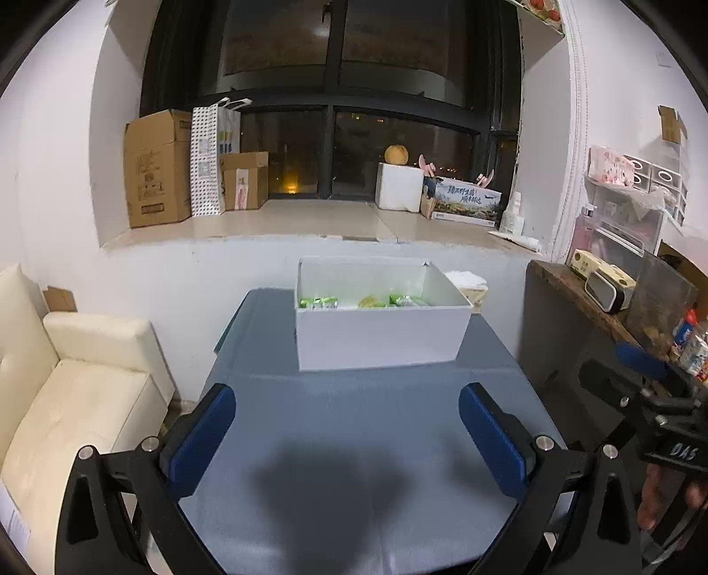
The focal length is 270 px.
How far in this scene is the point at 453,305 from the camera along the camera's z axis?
478mm

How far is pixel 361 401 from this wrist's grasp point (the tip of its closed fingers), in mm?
281

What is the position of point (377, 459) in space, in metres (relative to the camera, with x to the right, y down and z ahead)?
(0.036, 0.194, 0.305)

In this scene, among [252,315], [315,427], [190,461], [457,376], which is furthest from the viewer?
[252,315]

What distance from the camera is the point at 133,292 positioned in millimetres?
653

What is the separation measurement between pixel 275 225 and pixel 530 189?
2.931 feet

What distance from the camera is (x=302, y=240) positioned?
2.116 ft

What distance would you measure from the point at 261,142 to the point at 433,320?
1.04m

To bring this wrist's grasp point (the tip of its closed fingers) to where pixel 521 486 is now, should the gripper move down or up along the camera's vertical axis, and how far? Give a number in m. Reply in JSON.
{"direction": "down", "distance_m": 0.018}

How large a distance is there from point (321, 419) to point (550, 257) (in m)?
0.88

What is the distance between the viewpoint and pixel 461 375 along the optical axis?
17.53 inches

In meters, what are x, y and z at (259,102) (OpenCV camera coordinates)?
(-0.367, -0.840, 0.843)

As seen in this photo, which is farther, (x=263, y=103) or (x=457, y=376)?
(x=263, y=103)

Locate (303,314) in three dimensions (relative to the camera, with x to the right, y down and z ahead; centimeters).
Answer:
(-6.4, 1.1, 37.5)

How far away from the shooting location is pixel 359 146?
1.02 metres

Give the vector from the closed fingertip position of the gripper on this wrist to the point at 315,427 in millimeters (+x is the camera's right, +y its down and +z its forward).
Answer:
(-45, 129, 213)

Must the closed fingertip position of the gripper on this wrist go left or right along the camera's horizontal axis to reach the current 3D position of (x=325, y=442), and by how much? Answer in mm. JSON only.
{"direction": "left", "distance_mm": 31}

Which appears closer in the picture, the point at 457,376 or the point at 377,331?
the point at 377,331

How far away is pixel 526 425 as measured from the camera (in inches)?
13.46

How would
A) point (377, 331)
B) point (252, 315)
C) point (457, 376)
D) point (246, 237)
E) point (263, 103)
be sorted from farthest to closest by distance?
point (263, 103) → point (246, 237) → point (252, 315) → point (457, 376) → point (377, 331)

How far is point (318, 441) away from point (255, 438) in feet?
0.28

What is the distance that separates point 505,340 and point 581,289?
38.7 centimetres

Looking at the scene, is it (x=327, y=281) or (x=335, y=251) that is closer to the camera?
(x=327, y=281)

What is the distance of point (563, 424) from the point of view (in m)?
0.96

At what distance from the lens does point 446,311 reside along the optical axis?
409 millimetres

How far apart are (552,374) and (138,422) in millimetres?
1768

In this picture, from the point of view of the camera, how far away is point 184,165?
687 mm
